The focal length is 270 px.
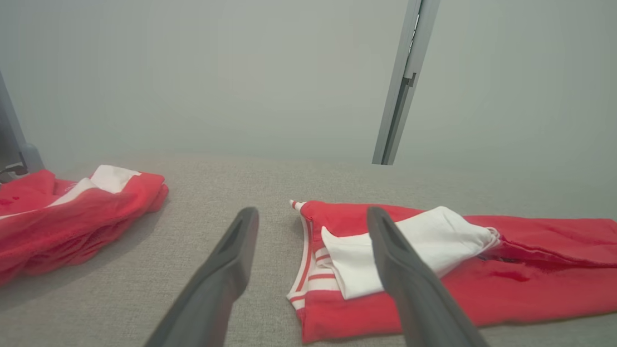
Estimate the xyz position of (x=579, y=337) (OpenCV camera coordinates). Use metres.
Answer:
(0.222, 0.134, 0.196)

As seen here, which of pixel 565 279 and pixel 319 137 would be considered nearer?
pixel 565 279

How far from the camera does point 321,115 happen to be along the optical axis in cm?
73.7

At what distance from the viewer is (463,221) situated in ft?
0.719

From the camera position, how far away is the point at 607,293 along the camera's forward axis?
0.223 m

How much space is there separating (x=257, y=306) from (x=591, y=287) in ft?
0.993

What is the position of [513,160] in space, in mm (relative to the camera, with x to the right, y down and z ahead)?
(629, -40, 815)

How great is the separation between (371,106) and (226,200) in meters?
0.528

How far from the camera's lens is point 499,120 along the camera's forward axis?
0.760 metres

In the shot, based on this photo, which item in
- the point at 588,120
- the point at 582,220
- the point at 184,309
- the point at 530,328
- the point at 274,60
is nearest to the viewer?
the point at 184,309

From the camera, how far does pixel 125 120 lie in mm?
718

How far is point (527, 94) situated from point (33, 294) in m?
1.010

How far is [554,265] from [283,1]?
66.7cm

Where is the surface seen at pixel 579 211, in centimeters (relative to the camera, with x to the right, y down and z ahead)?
(41.6, 5.7, 39.1)

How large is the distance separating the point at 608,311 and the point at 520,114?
2.264ft

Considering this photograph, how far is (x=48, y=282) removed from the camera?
208 millimetres

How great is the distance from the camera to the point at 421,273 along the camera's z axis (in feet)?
0.229

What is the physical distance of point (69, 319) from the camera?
7.23 inches

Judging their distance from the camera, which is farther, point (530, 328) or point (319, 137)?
point (319, 137)

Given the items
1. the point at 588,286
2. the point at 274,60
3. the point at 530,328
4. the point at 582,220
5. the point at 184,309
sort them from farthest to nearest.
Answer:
the point at 274,60 > the point at 582,220 > the point at 588,286 > the point at 530,328 > the point at 184,309

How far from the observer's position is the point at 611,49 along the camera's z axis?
2.207ft

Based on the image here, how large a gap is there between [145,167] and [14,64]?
575mm

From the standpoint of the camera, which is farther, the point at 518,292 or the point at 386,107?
the point at 386,107
